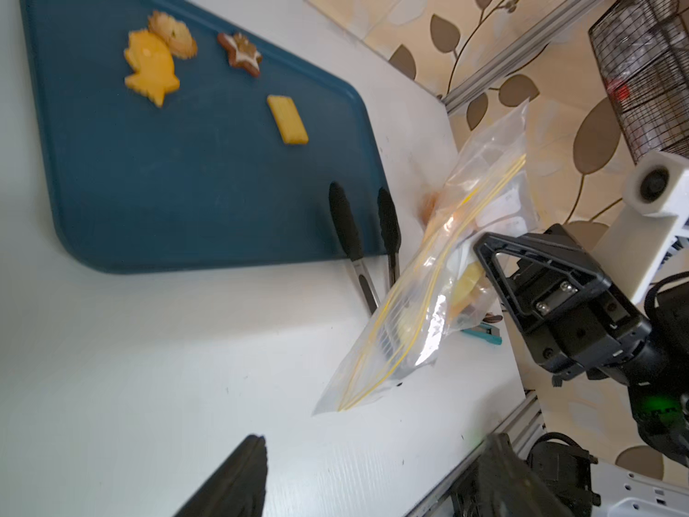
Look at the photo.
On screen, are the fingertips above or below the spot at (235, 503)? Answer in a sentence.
The fingertips appear above the spot at (235, 503) in the image.
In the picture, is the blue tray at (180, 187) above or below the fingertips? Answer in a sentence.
In the picture, the blue tray at (180, 187) is above the fingertips.
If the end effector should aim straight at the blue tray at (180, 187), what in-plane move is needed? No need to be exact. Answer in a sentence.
Adjust 0.17 m to the left and 0.03 m up.
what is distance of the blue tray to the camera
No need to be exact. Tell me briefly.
Maybe 0.28 m.
